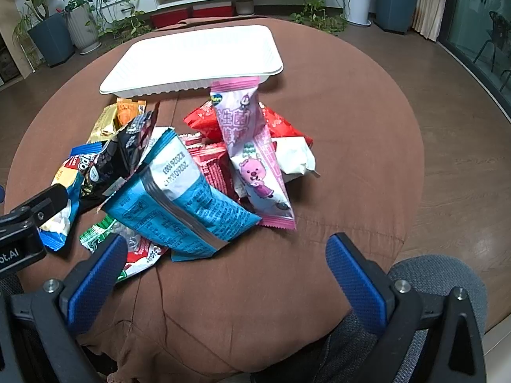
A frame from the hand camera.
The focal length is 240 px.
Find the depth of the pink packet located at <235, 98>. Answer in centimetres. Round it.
16cm
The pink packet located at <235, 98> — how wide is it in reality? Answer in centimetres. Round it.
3cm
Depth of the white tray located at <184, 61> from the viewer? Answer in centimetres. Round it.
38cm
